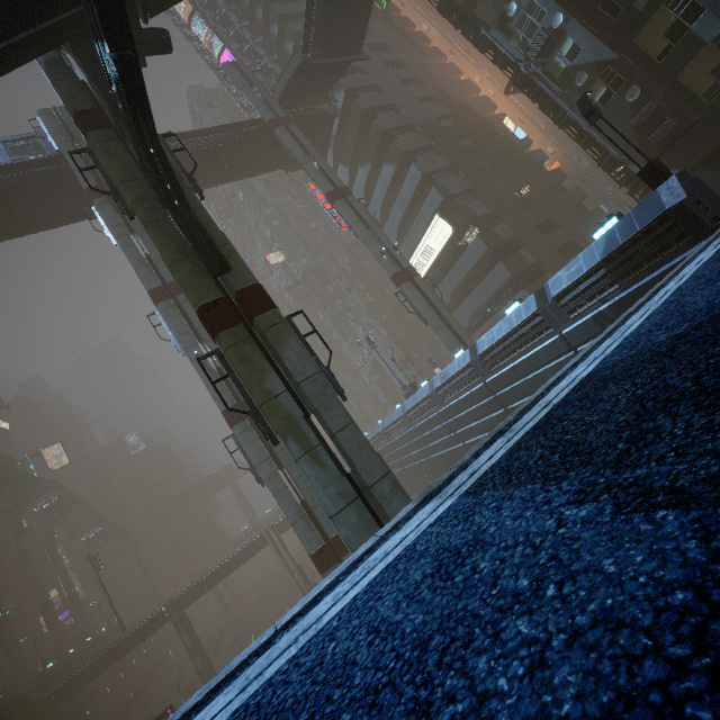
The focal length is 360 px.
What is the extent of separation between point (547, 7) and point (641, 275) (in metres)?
17.7

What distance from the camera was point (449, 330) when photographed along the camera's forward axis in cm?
2705

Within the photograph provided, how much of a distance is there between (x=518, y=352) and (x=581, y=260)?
5.56 meters

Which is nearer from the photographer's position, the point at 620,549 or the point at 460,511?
the point at 620,549

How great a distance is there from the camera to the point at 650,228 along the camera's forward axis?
12.1 meters

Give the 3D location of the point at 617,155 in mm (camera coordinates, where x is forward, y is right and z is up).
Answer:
(19844, 14170, 11255)

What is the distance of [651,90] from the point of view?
59.3 ft

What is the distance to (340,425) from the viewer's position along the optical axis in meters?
10.5

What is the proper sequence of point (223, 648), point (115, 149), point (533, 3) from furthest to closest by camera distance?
point (223, 648) → point (533, 3) → point (115, 149)

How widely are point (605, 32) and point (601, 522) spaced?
93.5 ft

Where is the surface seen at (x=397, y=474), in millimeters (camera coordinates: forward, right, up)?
(38219, 4001, -12123)

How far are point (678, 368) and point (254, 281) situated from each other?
1111cm

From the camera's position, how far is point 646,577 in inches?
44.9

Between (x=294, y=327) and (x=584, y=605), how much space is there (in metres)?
11.1

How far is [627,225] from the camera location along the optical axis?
1279 cm

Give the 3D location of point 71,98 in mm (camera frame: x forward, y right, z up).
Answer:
(12898, -10339, 9372)

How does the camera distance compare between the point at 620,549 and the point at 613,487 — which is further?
the point at 613,487

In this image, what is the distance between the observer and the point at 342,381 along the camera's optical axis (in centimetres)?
7031

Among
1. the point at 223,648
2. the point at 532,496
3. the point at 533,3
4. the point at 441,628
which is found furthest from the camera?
the point at 223,648

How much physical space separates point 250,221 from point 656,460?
78938 mm

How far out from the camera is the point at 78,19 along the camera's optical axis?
44.7 feet

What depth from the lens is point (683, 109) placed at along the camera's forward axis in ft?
58.1

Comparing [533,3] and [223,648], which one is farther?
[223,648]
